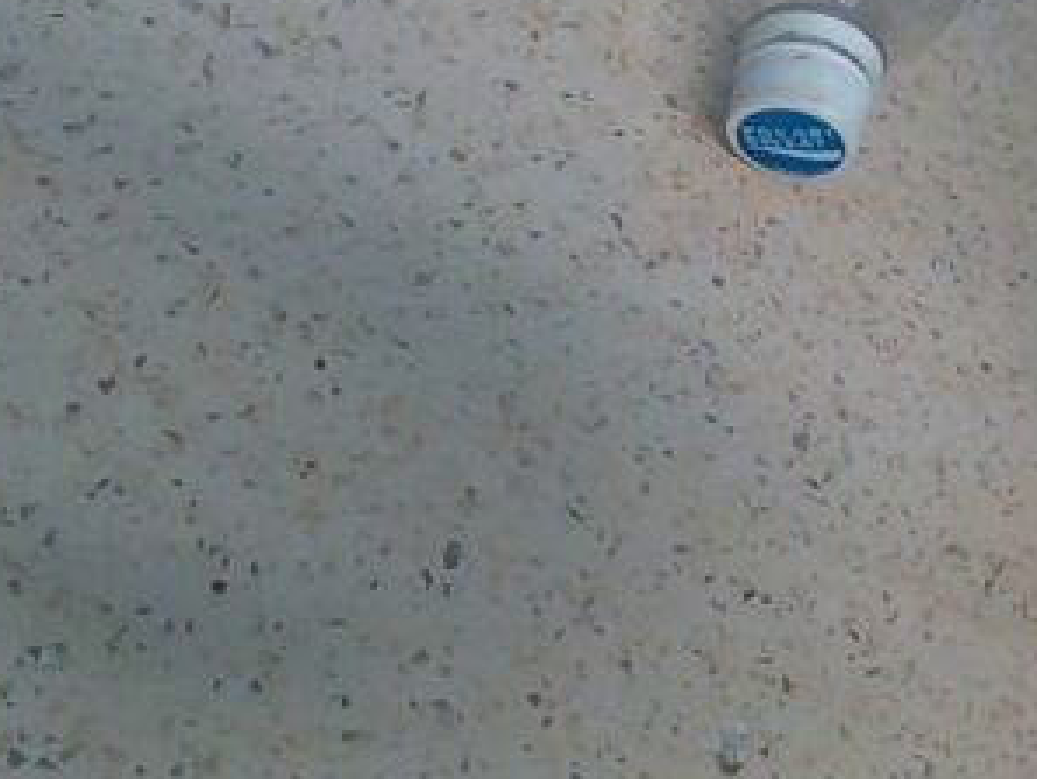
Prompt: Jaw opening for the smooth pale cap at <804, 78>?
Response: About 0.029 metres.

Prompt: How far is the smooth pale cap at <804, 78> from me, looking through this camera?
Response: Roughly 0.282 metres.

